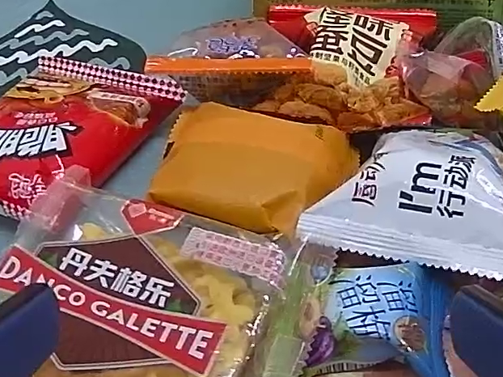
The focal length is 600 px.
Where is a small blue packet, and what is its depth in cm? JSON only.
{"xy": [386, 312], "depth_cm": 17.4}
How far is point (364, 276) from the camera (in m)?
0.18
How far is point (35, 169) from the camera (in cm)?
23.2
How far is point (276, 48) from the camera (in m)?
0.26
